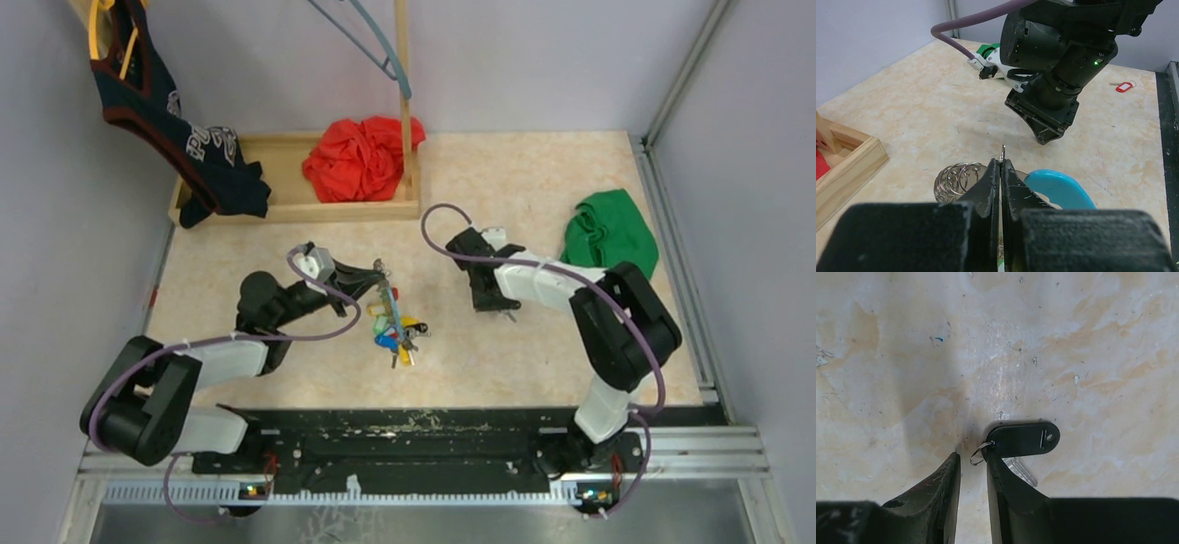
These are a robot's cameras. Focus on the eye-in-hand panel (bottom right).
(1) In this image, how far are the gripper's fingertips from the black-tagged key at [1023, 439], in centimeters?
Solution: 3.2 centimeters away.
